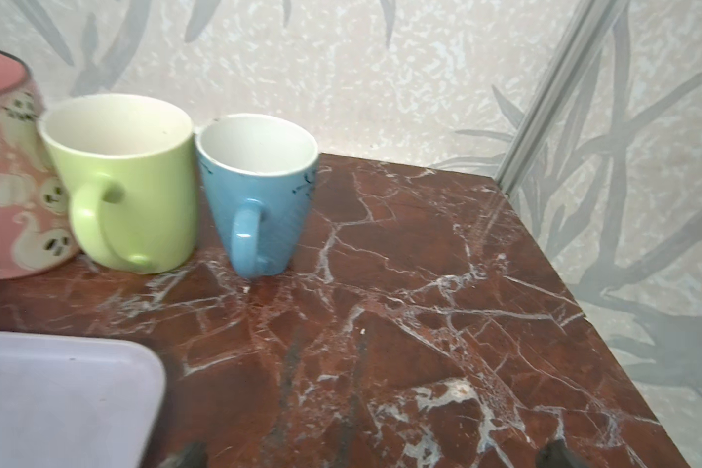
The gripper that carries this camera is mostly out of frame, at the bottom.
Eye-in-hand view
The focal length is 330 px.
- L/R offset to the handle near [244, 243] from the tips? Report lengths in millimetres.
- Left: 70 mm.
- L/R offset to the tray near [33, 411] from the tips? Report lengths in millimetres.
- Left: 184 mm.
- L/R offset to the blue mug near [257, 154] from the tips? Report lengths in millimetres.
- Left: 86 mm.
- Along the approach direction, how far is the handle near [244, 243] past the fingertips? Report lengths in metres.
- 0.120 m.
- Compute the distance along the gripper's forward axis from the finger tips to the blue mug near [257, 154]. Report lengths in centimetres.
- 21.8 cm.
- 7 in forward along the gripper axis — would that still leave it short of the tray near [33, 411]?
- No.
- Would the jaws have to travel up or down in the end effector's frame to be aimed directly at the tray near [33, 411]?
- Down.
